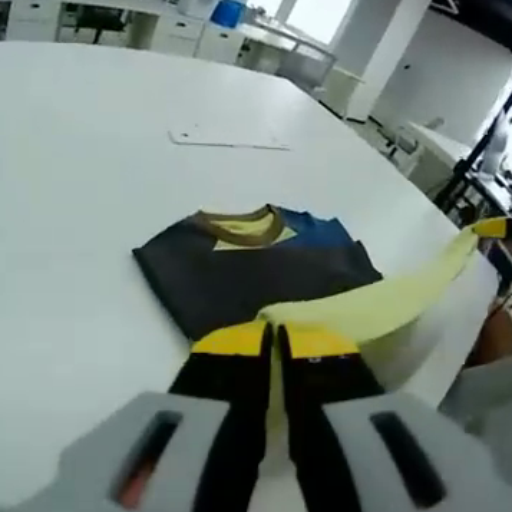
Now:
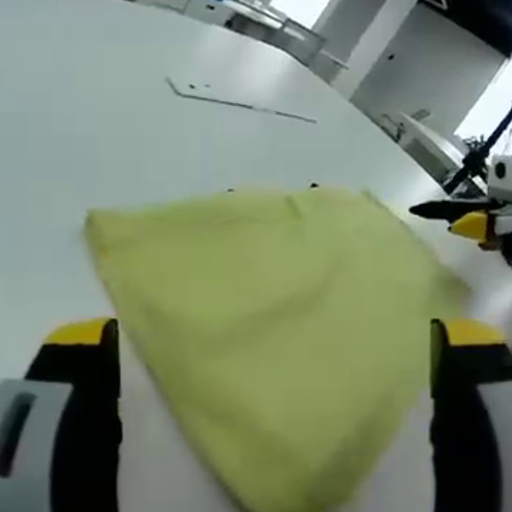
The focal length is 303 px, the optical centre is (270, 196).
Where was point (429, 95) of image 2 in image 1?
[446, 101]
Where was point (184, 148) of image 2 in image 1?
[172, 184]
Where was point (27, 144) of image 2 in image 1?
[74, 187]
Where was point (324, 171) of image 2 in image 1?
[284, 192]
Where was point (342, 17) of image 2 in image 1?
[355, 31]
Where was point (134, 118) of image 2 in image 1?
[140, 165]
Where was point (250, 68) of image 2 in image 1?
[242, 106]
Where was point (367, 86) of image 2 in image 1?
[386, 98]
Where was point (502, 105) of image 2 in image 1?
out of view
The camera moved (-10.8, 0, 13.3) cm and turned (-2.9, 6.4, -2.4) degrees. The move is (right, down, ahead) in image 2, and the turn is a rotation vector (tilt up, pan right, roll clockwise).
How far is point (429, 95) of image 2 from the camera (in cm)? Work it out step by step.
Match in image 1: (446, 101)
Lens distortion: too large to triangulate
Estimated depth: about 432.5 cm
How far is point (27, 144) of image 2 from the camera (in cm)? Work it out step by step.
Match in image 1: (74, 187)
Lens distortion: too large to triangulate
Estimated depth: about 17.2 cm
